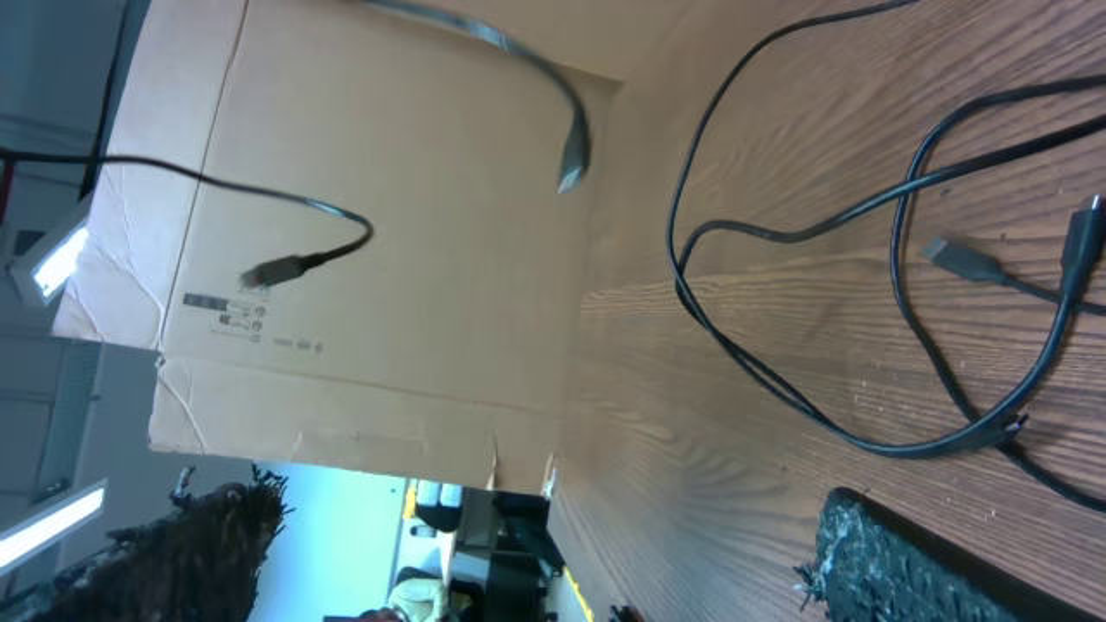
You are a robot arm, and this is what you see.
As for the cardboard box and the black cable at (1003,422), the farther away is the cardboard box.
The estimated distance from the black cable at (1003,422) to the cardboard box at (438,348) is 81.8 centimetres.
